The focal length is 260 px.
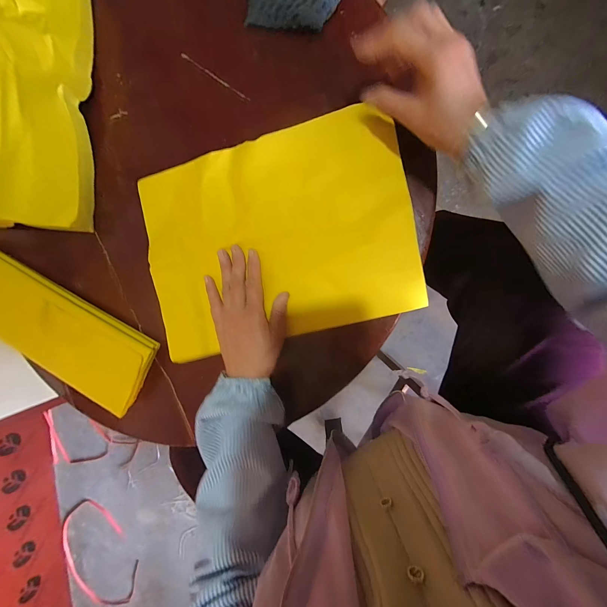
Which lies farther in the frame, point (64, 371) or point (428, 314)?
point (428, 314)

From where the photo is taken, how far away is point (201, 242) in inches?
14.47

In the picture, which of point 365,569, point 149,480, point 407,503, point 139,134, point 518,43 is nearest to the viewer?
point 365,569

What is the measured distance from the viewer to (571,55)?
69.2 cm

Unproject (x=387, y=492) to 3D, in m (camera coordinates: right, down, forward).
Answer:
(0.074, 0.167, 0.234)

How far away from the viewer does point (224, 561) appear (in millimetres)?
263

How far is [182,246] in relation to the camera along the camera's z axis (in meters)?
0.37

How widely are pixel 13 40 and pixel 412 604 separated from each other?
2.465ft

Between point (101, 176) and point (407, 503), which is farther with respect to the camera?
point (101, 176)

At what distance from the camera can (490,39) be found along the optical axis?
74.4 cm

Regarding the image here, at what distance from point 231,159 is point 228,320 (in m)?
0.21

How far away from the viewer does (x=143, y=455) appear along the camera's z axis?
101.8 cm

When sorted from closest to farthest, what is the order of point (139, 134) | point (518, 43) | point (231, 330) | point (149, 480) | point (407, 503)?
point (407, 503) < point (231, 330) < point (139, 134) < point (518, 43) < point (149, 480)

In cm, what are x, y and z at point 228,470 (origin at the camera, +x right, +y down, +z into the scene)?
(-8.4, 18.9, 29.9)

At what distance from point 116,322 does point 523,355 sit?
0.56 metres

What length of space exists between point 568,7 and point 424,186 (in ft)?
2.80

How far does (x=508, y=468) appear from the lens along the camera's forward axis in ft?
0.56

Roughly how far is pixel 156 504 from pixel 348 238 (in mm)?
1286

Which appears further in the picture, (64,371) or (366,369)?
(366,369)

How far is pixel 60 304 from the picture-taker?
404 millimetres

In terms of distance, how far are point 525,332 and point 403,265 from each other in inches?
6.48

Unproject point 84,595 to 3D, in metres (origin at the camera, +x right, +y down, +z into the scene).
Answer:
(-0.914, 1.223, 1.104)

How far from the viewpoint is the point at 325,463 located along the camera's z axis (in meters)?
0.27
